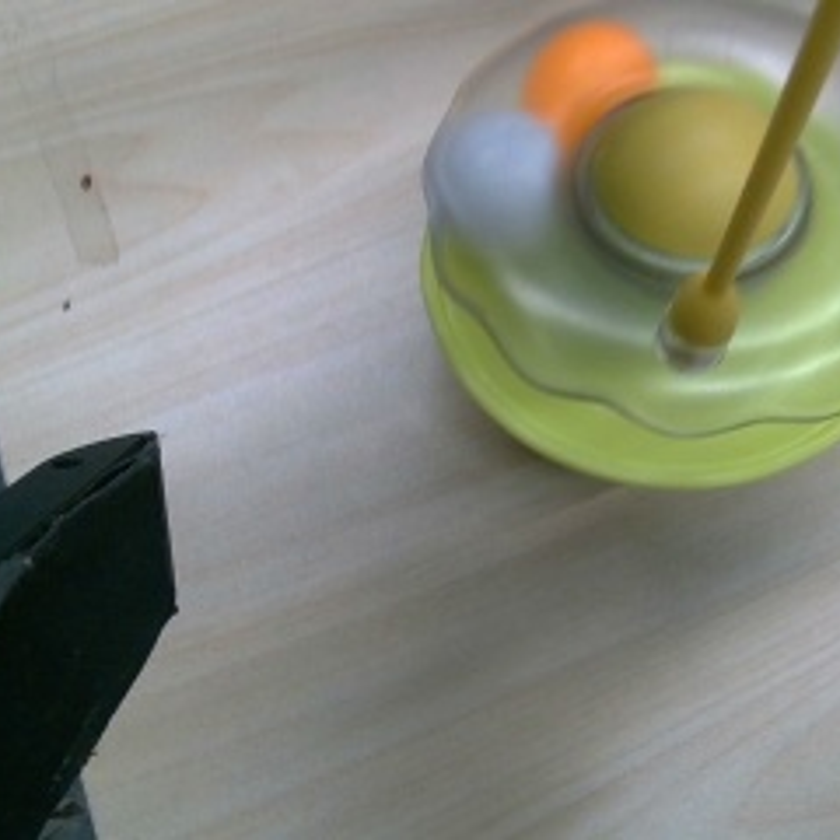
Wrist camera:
From this photo, how wide is the white ball @ (491, 155)? Answer in millimeters. Number only.
=> 21
In three-dimensional space, how far apart are the white ball @ (491, 155) and the orange ball @ (596, 68)? Answer in millimeters. Number only.
=> 25
Report the depth value at the orange ball @ (596, 68). Answer in millimeters. Number only.
=> 131
